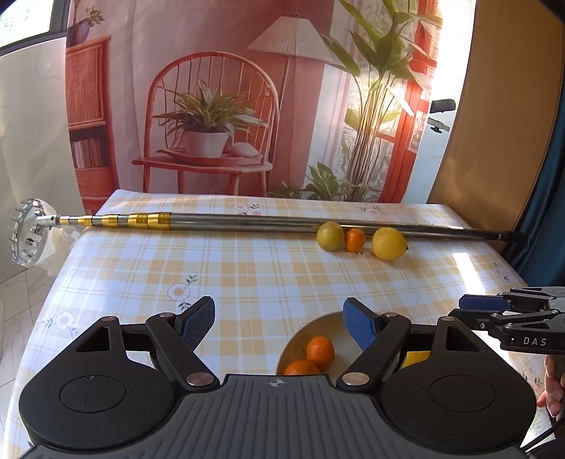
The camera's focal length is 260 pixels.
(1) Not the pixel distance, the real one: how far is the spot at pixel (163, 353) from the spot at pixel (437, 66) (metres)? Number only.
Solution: 1.127
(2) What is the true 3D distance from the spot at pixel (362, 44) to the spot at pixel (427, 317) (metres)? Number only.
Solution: 0.820
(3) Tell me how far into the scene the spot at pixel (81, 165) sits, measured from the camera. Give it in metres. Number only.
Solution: 0.879
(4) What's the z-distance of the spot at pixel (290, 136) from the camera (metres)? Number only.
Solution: 0.862
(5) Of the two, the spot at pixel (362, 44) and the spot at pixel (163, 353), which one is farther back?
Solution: spot at pixel (362, 44)
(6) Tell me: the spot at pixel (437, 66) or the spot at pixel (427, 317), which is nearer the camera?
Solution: spot at pixel (427, 317)
